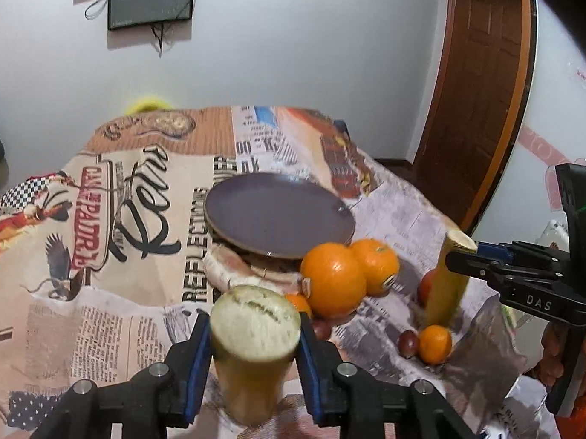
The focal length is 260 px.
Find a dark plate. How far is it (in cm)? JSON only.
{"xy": [266, 213], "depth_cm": 33.9}
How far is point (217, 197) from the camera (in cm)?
33.8
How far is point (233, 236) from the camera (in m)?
0.282
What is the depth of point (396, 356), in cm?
19.8
